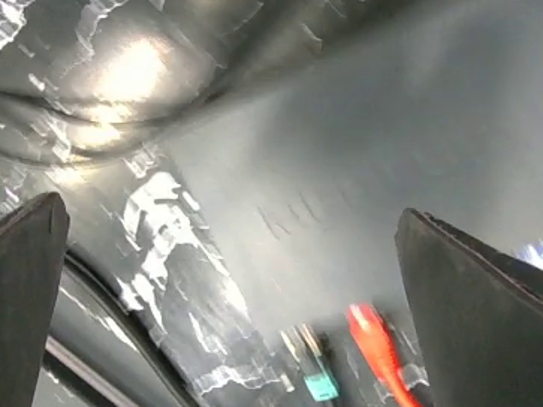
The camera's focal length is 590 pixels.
Prompt: gripper pushed 5cm where it points... still short of the red plug at <371, 337>? Reply YES or NO.
Response: NO

Prompt: what sideways move puts the gripper in line with the red plug at <371, 337>, in cm?
Response: 6.4 right

